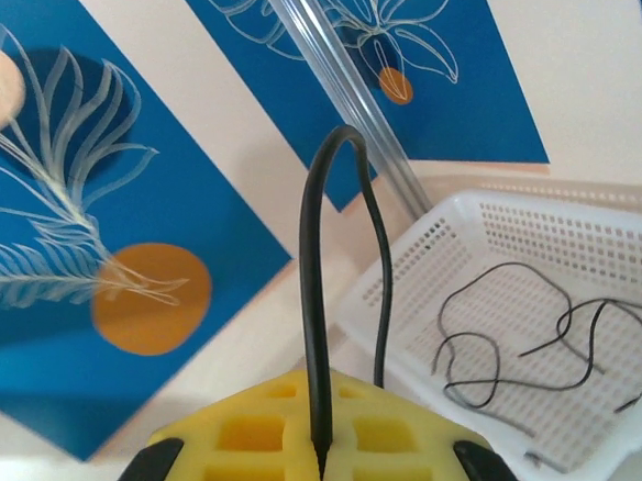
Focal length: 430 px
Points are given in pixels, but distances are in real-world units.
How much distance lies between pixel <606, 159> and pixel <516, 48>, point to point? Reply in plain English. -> That's roughly 5.9 inches.
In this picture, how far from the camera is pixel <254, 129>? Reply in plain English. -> I'd say 24.5 inches.
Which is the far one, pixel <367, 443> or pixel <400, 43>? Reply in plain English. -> Pixel <400, 43> is the farther one.
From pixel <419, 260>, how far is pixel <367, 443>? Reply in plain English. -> Approximately 21.5 inches.
